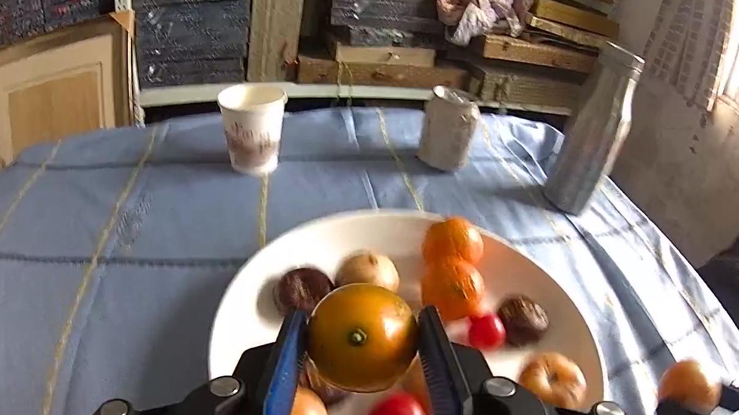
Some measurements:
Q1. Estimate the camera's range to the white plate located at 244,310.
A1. Looks like 22.9cm.

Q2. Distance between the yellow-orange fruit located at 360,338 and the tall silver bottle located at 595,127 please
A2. My estimate is 39.2cm.

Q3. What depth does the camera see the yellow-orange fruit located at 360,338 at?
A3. The yellow-orange fruit located at 360,338 sits about 10.3cm away.

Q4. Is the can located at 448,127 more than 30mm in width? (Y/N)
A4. Y

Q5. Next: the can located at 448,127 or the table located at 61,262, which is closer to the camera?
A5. Should be the table.

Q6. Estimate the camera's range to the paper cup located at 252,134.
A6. About 36.4cm from the camera.

